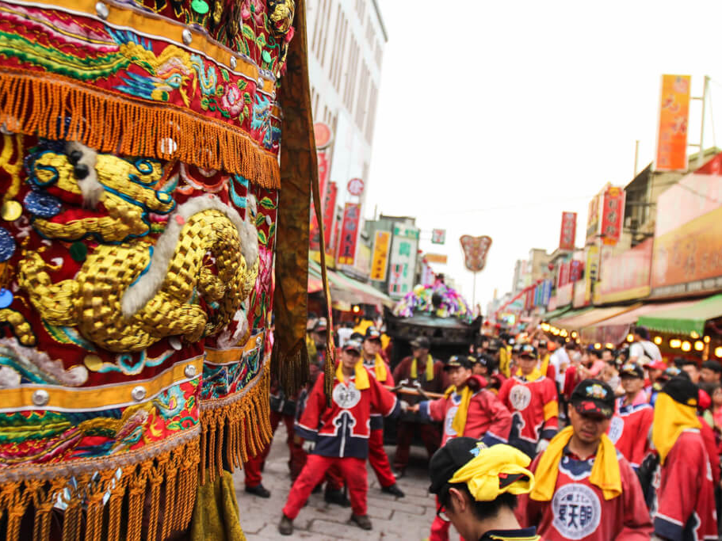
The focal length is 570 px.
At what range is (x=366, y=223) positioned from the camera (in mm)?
35887

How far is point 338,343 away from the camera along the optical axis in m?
12.1

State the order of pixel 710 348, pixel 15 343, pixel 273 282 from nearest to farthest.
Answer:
1. pixel 15 343
2. pixel 273 282
3. pixel 710 348

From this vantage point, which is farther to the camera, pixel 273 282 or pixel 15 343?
pixel 273 282

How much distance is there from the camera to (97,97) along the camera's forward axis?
1.18 m

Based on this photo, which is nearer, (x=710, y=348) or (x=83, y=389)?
(x=83, y=389)

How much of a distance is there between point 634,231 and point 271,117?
27.4 m

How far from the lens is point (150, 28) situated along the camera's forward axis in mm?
1242

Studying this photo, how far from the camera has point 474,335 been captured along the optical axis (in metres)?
10.3

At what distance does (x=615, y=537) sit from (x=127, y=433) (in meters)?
3.13

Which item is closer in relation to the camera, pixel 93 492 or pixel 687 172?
pixel 93 492

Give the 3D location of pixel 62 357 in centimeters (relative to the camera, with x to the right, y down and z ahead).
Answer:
(-60, 18, 114)

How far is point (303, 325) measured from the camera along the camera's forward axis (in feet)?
6.69

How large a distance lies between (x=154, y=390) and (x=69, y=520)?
0.99 ft

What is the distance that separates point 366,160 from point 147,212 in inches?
1189

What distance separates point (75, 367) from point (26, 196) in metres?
0.36

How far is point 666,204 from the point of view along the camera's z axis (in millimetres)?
17336

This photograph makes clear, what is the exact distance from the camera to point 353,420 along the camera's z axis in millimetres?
5855

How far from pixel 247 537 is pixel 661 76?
15716mm

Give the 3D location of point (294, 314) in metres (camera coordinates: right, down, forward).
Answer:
(-0.24, 0.16, 2.04)

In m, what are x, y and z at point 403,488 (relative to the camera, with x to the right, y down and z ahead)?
(0.56, 2.86, 7.50)

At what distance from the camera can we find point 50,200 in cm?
113

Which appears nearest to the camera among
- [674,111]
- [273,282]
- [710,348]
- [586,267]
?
[273,282]
